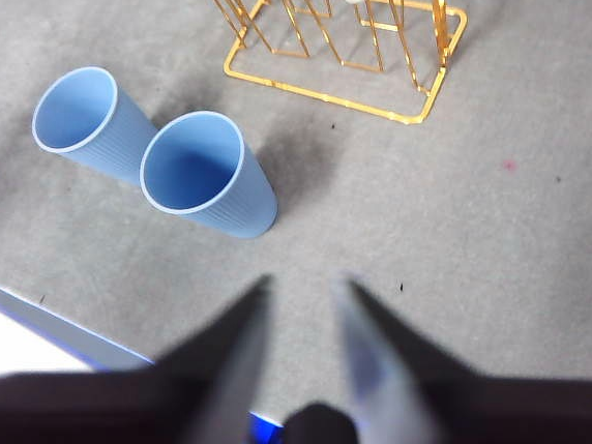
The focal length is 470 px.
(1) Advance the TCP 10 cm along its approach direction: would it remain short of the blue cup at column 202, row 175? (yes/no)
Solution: yes
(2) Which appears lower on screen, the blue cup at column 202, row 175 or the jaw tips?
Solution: the jaw tips
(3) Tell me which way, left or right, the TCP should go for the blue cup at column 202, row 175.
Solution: left
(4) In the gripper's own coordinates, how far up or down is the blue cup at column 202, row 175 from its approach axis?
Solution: down by 5.5 cm
